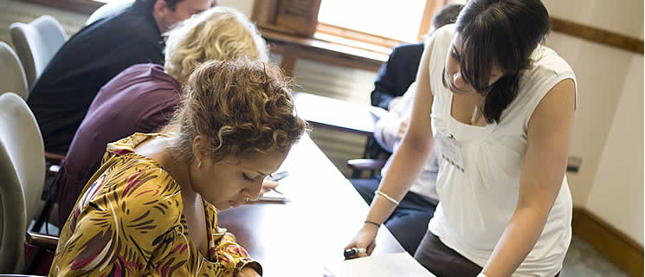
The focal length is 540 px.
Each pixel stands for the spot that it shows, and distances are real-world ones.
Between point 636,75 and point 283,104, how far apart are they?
127 inches

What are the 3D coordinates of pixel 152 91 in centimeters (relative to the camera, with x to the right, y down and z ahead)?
(-50, -14, 161)

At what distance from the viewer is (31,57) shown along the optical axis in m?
2.49

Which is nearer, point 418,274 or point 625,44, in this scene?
point 418,274

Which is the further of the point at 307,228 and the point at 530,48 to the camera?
the point at 307,228

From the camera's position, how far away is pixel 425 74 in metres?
1.51

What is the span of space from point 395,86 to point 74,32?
2.11 m

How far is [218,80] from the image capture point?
0.95m

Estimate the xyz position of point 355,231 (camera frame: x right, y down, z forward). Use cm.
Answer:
(9, 25, 145)

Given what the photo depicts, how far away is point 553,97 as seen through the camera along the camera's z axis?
120 cm

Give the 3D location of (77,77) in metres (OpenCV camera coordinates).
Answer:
(-1.04, -0.26, 2.31)

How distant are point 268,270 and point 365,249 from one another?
28 centimetres

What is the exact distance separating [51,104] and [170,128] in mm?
1402

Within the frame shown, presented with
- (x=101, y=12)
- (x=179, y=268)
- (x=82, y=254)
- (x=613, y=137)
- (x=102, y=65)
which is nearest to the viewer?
(x=82, y=254)

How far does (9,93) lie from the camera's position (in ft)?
5.02

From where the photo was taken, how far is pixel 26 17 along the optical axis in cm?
344

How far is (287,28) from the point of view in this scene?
3.76 metres

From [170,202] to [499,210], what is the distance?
2.92 feet

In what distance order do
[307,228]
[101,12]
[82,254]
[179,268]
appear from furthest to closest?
[101,12]
[307,228]
[179,268]
[82,254]

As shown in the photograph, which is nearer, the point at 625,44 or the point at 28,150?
the point at 28,150

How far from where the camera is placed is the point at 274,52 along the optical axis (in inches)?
145

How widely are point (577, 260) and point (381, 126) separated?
5.70 ft

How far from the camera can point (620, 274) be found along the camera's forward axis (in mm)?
3322
